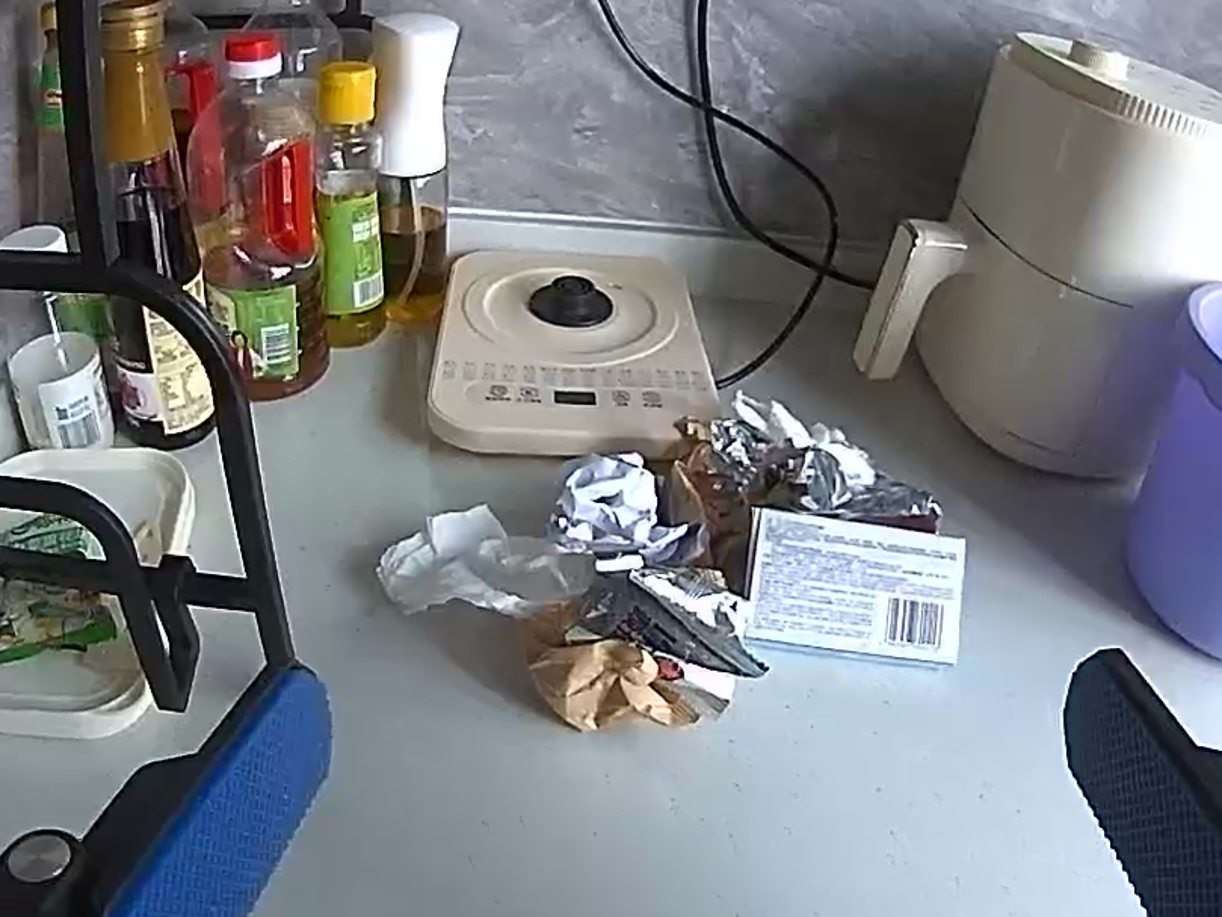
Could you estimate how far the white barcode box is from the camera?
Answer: 43.0 centimeters.
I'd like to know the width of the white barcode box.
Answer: 6.3 centimeters.
